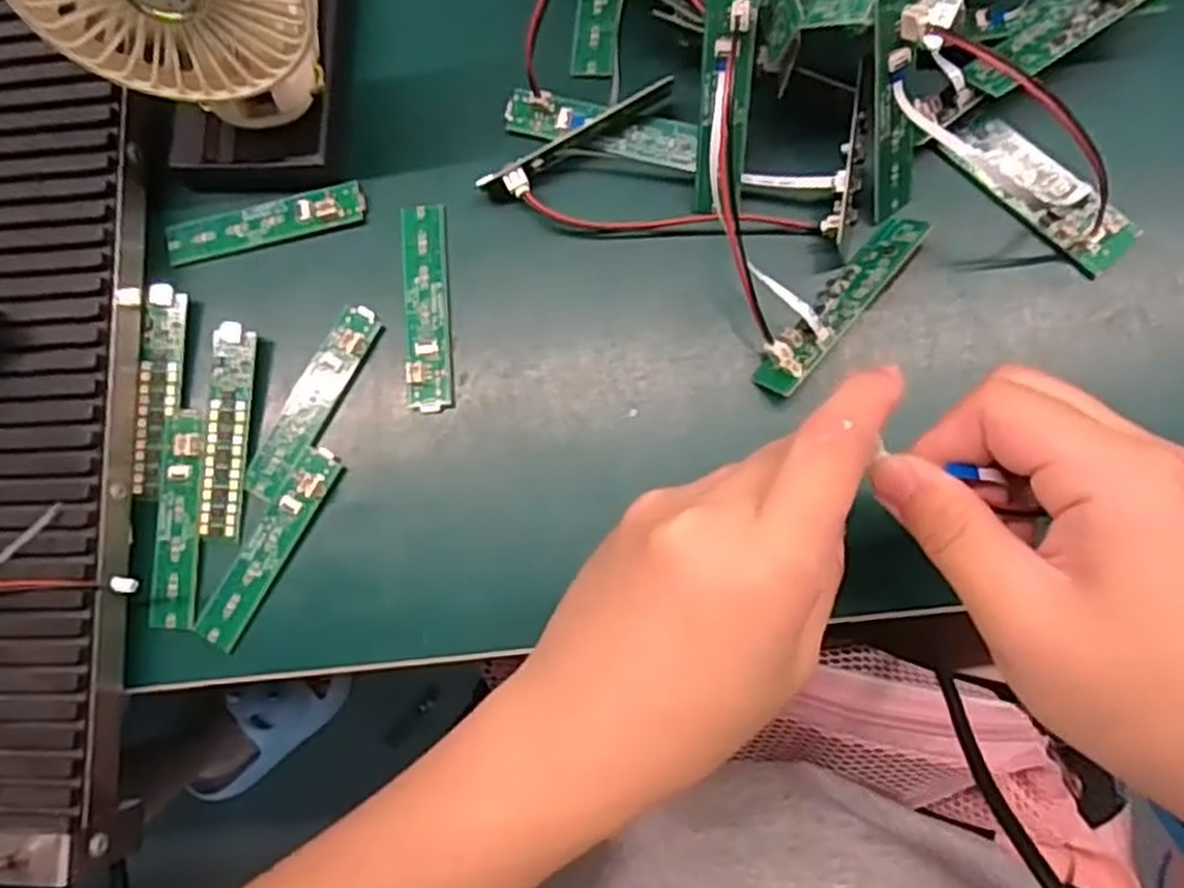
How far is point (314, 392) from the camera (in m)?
0.324
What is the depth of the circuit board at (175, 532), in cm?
32.2
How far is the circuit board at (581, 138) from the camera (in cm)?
32.5
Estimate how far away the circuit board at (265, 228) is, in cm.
33.9
